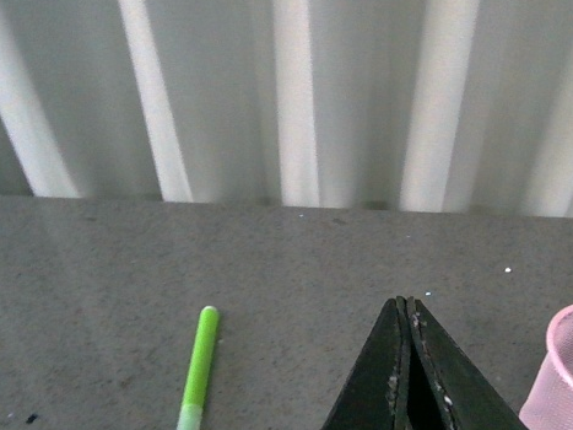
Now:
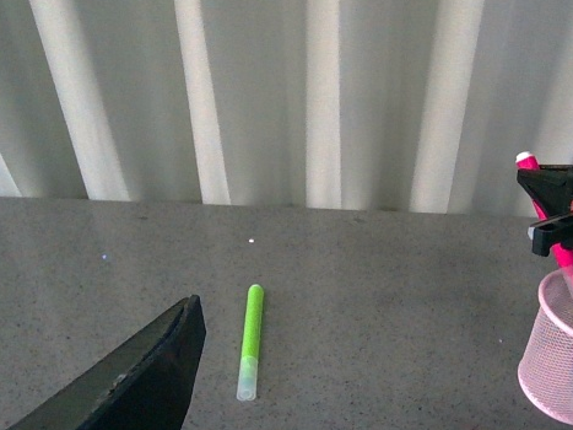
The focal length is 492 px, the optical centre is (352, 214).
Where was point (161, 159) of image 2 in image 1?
[114, 150]
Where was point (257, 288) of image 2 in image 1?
[210, 310]
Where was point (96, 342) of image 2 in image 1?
[11, 381]
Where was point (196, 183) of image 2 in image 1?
[155, 177]
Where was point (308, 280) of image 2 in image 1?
[274, 298]
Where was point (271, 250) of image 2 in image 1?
[235, 259]
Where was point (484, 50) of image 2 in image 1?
[485, 23]
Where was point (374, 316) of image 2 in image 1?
[349, 345]
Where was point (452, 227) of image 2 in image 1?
[446, 231]
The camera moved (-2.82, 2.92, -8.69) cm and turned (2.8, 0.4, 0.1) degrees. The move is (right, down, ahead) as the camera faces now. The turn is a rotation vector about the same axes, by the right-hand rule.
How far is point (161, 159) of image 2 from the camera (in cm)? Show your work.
In image 1: (114, 150)
Lens distortion: small
With the camera's turn undone = (114, 150) rotated by (-2.8, -0.4, -0.1) degrees = (111, 175)
Parallax in x = 111 - 161 = -50 px
Pixels from centre = 111 - 352 = -241 px
Depth = (focal length * move right - pixels from centre * move ahead) / parallax = (492 * (-2.82) - (-241) * (-8.69)) / (-50) = (-1387.44 - 2094.29) / (-50) = -3481.73 / (-50) = 69.6 cm
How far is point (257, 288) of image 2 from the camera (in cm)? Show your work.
In image 1: (210, 310)
Lens distortion: small
With the camera's turn undone = (210, 310) rotated by (-2.8, -0.4, -0.1) degrees = (205, 336)
Parallax in x = 205 - 257 = -52 px
Pixels from centre = 205 - 352 = -147 px
Depth = (focal length * move right - pixels from centre * move ahead) / parallax = (492 * (-2.82) - (-147) * (-8.69)) / (-52) = (-1387.44 - 1277.43) / (-52) = -2664.87 / (-52) = 51.2 cm
